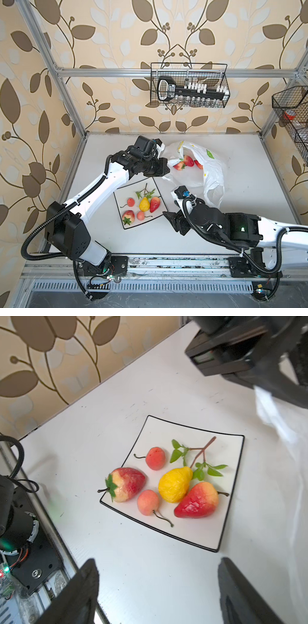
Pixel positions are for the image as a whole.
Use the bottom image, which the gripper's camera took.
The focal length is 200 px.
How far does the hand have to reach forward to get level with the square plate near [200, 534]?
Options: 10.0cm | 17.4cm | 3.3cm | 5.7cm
17.4cm
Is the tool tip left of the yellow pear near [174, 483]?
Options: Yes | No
Yes
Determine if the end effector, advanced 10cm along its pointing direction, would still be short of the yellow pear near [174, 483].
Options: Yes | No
Yes
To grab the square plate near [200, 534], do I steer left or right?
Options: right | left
right
